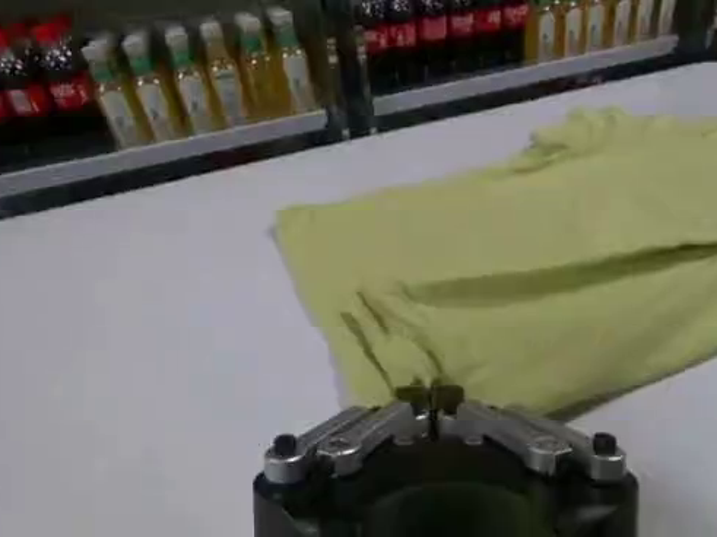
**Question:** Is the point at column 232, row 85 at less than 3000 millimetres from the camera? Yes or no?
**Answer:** Yes

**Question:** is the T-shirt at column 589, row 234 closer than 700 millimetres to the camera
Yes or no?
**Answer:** Yes

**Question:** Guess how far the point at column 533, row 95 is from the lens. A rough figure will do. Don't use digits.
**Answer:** One thousand four hundred nine millimetres

